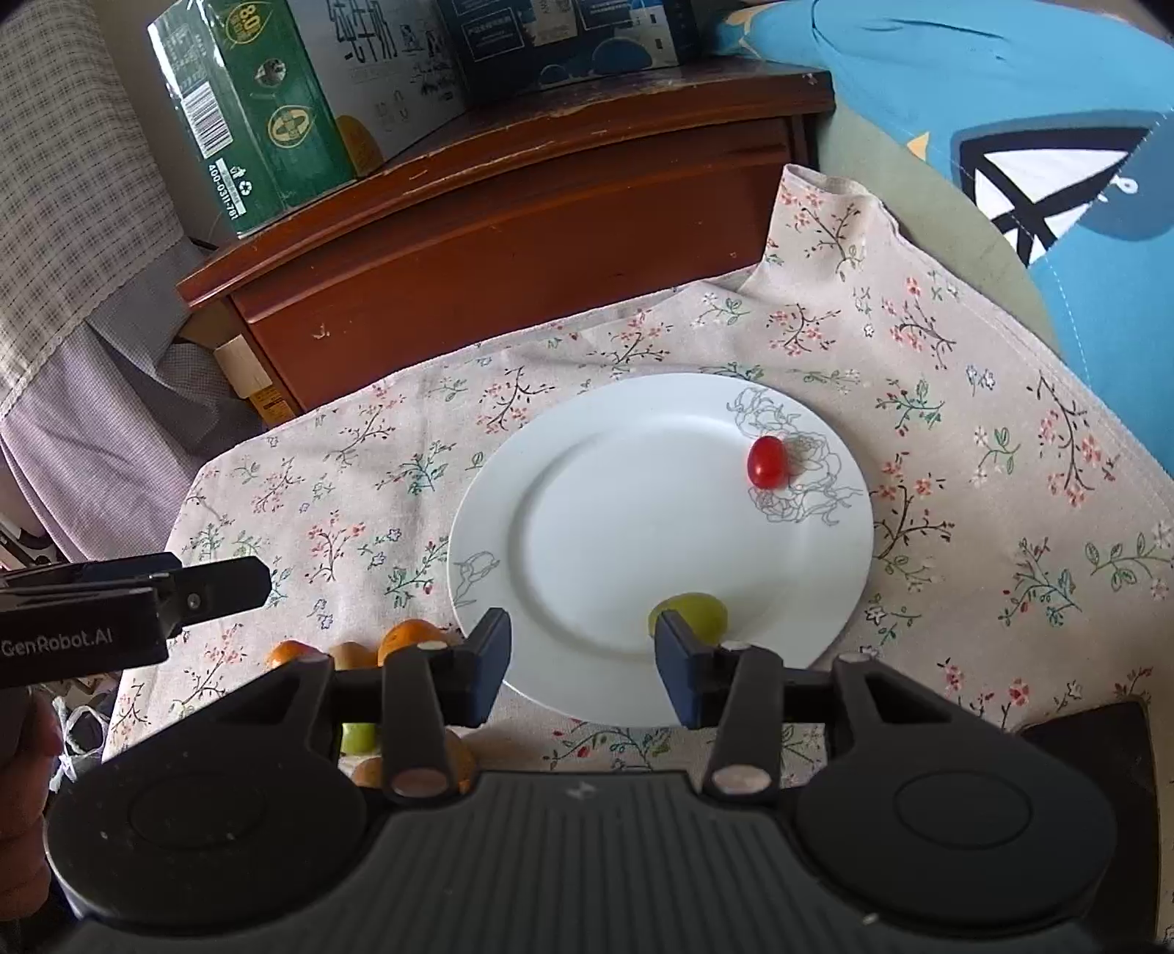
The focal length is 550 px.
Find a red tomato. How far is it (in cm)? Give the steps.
Position in the image: (767, 461)
Endpoints: (764, 436), (772, 490)
Apparent size = sqrt((772 - 764)^2 + (490 - 436)^2) = 55 px
True size: about 2.7 cm
Distance = focal length * true size / apparent size = 550 * 2.7 / 55 = 27.0 cm
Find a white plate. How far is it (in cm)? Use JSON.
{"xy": [588, 698], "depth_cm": 20.5}
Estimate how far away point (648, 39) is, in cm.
37.7
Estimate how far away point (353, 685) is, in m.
0.086
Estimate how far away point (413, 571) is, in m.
0.293
